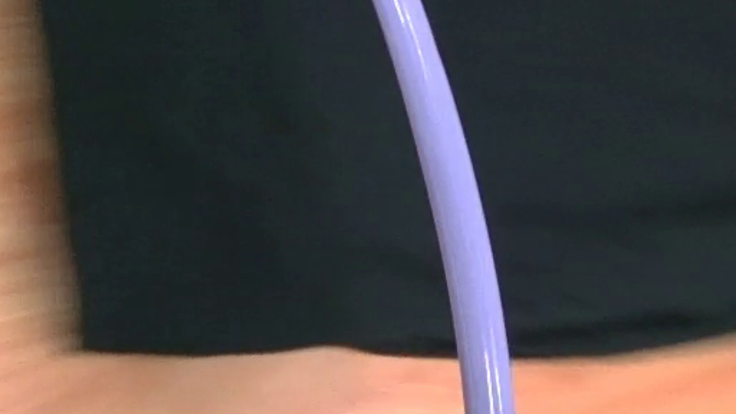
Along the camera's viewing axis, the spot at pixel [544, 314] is 41.4 cm out.
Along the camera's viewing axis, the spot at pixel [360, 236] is 39.1 cm out.
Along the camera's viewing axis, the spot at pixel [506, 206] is 42.9 cm out.
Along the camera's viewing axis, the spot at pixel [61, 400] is 38.0 cm out.
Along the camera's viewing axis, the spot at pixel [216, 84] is 38.2 cm out.
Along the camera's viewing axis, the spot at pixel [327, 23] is 40.6 cm out.
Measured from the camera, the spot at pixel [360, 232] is 39.2 cm away.
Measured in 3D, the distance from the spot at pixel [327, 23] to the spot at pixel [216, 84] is 5.6 cm.
